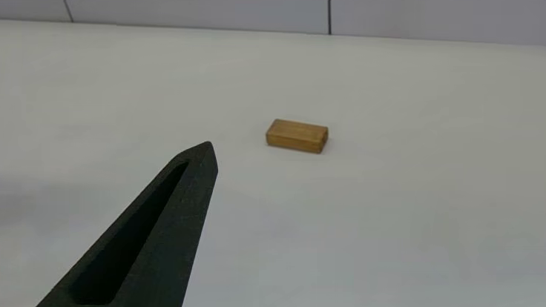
Order the table seen at (314, 232) and point (288, 5) by distance to the camera: which is closest? -> The table seen at (314, 232)
Now find how far the table seen at (314, 232) is from point (85, 171). A rough figure will do. -> 24 cm
Tell me whether point (282, 274) is closer to the camera than point (289, 186). (yes/no) -> Yes
